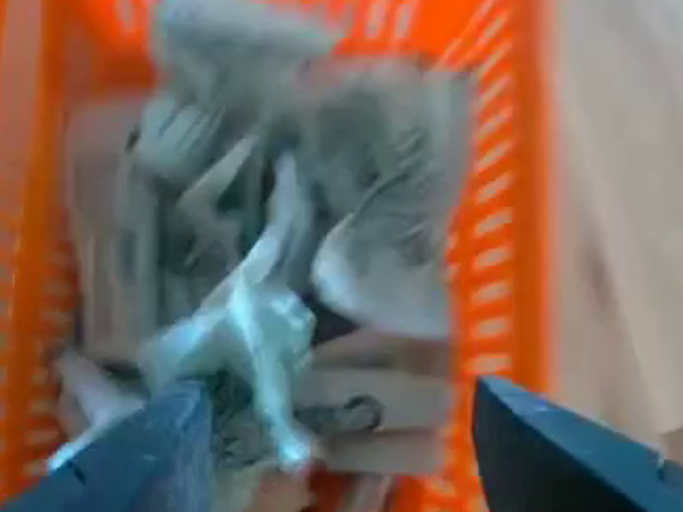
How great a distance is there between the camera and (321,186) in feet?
0.51

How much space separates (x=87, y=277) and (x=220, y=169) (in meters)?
0.04

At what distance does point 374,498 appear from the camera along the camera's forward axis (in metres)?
0.16

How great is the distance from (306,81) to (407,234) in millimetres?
41

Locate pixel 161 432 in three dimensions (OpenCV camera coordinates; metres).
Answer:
(-0.022, 0.022, 0.082)

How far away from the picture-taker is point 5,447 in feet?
0.45

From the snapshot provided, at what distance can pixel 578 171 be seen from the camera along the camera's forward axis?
191 millimetres

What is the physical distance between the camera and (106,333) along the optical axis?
15.3cm

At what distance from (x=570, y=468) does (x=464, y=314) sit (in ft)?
0.24

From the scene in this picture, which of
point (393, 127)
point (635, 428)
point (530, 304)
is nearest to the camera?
point (530, 304)

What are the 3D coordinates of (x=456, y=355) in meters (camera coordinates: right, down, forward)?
(0.025, 0.022, 0.150)

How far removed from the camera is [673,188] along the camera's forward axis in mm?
192

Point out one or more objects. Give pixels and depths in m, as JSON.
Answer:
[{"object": "orange tray", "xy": [237, 220], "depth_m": 0.151}, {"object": "crumpled packet", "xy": [251, 350], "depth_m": 0.132}]

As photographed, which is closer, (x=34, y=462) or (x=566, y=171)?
(x=34, y=462)

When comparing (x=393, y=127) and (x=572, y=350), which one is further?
(x=572, y=350)

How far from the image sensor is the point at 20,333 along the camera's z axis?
0.15 metres

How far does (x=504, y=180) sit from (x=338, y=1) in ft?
0.20

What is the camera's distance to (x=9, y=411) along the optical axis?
13.9 cm
